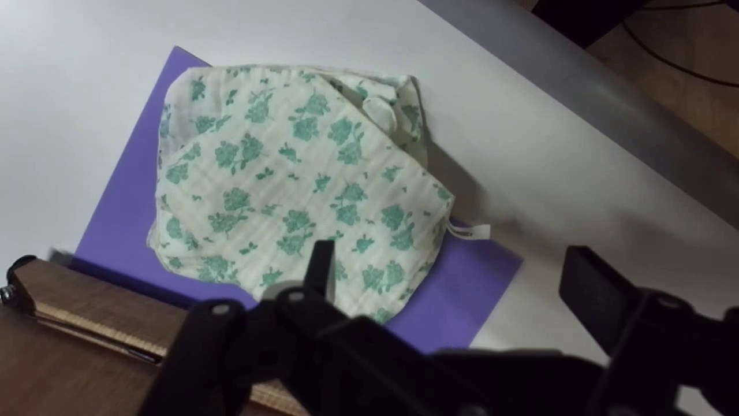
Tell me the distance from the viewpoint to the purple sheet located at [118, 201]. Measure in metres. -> Approximately 0.287 metres.
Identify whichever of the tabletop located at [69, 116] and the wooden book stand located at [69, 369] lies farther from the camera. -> The tabletop is further away.
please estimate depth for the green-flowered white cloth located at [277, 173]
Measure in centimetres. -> It's about 24.1 centimetres away.
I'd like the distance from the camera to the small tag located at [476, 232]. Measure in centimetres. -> 23.8 centimetres, roughly.
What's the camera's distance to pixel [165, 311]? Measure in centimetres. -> 26.8 centimetres.
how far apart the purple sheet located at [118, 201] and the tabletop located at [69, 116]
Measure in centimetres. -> ~6.5 centimetres
